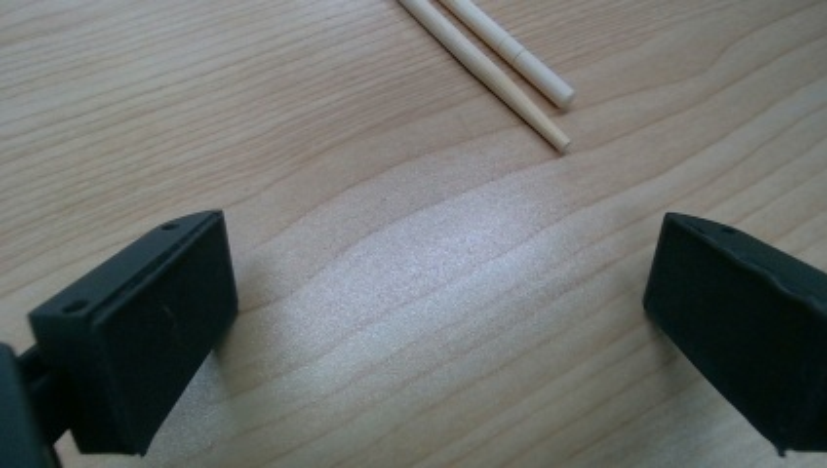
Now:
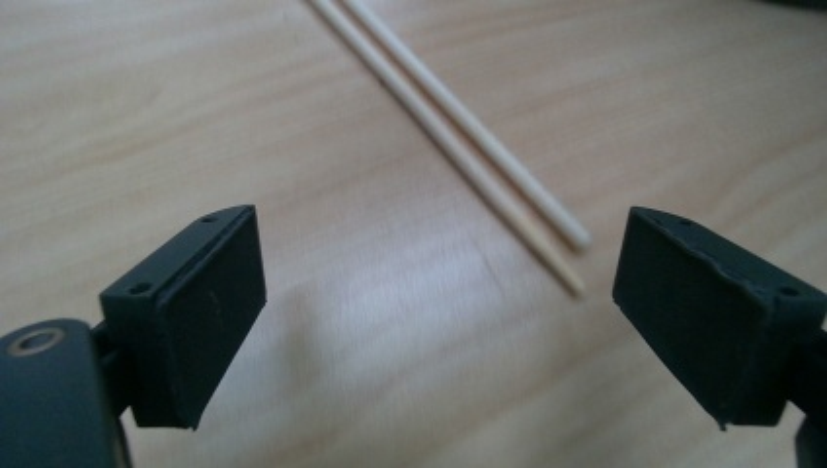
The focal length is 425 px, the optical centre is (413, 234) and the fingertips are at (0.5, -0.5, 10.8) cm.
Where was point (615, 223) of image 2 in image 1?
[601, 82]
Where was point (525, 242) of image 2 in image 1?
[506, 103]
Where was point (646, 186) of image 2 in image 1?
[634, 48]
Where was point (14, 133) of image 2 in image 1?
out of view
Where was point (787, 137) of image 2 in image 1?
[787, 2]
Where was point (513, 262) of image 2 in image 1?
[492, 122]
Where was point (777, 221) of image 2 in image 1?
[778, 83]
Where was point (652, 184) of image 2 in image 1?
[640, 46]
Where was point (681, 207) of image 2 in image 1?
[672, 68]
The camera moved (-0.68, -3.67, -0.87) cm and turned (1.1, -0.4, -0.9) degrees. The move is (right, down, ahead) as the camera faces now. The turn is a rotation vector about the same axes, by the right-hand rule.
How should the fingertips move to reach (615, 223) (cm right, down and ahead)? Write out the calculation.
In image 1: (601, 82)
Lens distortion: small
With the camera's turn undone = (601, 82) rotated by (-1.1, 0.4, 0.9) degrees = (606, 94)
Parallax in y = 94 − 223 = -129 px
Pixels from centre = 94 − 234 = -140 px
Depth = (focal length × move down − pixels from centre × move ahead) ÷ parallax = (425 × (-3.67) − (-140) × (-0.87)) ÷ (-129) = (-1559.75 − 121.8) ÷ (-129) = -1681.55 ÷ (-129) = 13.0 cm
Right of the camera = (x − centre x) × depth ÷ focal length = (615 − 413) × 13.0 ÷ 425 = 6.2 cm
Down from the camera = (y − centre y) × depth ÷ focal length = (223 − 234) × 13.0 ÷ 425 = -0.3 cm
From the fingertips = (right, down, depth) − fingertips = (6.2, -0.3, 13.0) − (0.5, -0.5, 10.8) = (5.7, 0.2, 2.2) cm
Is that point where the fingertips would close? no
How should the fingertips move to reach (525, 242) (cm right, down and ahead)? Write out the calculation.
In image 1: (506, 103)
Lens distortion: small
With the camera's turn undone = (506, 103) rotated by (-1.1, 0.4, 0.9) degrees = (511, 113)
Parallax in y = 113 − 242 = -129 px
Pixels from centre = 113 − 234 = -121 px
Depth = (focal length × move down − pixels from centre × move ahead) ÷ parallax = (425 × (-3.67) − (-121) × (-0.87)) ÷ (-129) = (-1559.75 − 105.27) ÷ (-129) = -1665.02 ÷ (-129) = 12.9 cm
Right of the camera = (x − centre x) × depth ÷ focal length = (525 − 413) × 12.9 ÷ 425 = 3.4 cm
Down from the camera = (y − centre y) × depth ÷ focal length = (242 − 234) × 12.9 ÷ 425 = 0.2 cm
From the fingertips = (right, down, depth) − fingertips = (3.4, 0.2, 12.9) − (0.5, -0.5, 10.8) = (2.9, 0.7, 2.1) cm
Is that point where the fingertips would close? no
